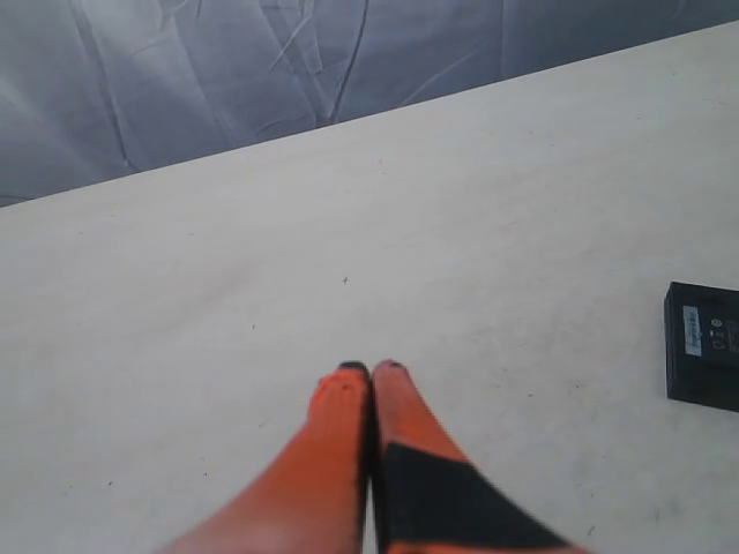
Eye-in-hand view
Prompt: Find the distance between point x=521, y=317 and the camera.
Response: approximately 42.7 centimetres

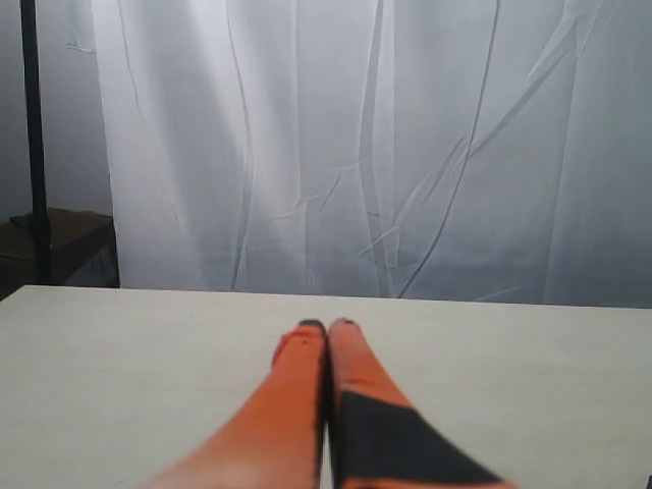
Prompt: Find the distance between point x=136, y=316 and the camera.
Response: approximately 63.1 centimetres

